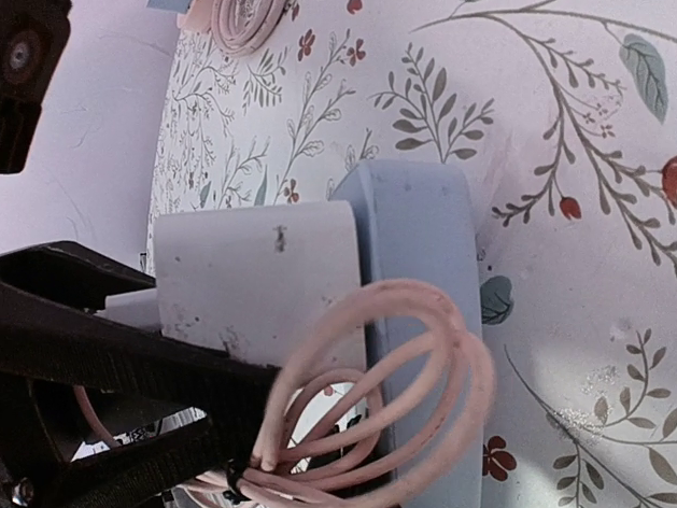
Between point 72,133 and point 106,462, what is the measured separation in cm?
59.2

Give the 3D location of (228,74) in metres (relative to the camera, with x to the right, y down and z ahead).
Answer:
(-0.086, -0.140, 0.256)

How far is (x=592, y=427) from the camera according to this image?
7.1 centimetres

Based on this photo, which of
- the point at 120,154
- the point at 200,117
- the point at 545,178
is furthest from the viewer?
the point at 120,154

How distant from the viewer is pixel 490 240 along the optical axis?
0.098 metres

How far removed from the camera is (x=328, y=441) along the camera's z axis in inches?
2.76

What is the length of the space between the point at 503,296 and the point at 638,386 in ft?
0.148

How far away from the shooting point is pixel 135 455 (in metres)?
0.063

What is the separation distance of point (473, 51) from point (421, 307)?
8.1cm

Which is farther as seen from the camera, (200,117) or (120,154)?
(120,154)

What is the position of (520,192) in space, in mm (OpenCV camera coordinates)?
(49, -17, 89)

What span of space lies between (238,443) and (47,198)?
25.04 inches

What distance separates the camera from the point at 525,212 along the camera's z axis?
8.8cm

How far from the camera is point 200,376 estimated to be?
6.3 cm

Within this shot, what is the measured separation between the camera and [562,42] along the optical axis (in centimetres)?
7.4

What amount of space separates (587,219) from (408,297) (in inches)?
1.93

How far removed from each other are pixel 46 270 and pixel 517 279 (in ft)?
0.451

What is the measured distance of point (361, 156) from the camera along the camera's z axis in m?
0.139

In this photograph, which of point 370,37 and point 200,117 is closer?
point 370,37

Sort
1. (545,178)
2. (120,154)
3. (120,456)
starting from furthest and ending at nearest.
1. (120,154)
2. (545,178)
3. (120,456)

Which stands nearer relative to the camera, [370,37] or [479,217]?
[479,217]

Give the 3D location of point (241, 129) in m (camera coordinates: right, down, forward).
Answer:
(-0.065, -0.083, 0.232)

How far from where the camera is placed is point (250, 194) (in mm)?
220
